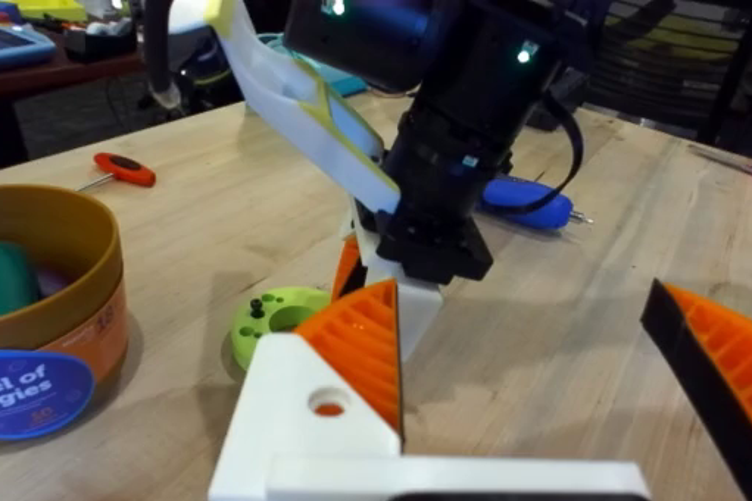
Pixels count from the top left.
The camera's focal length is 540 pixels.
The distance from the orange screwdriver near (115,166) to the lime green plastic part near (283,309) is 11.3 in.
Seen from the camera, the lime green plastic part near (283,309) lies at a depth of 15.2 in.
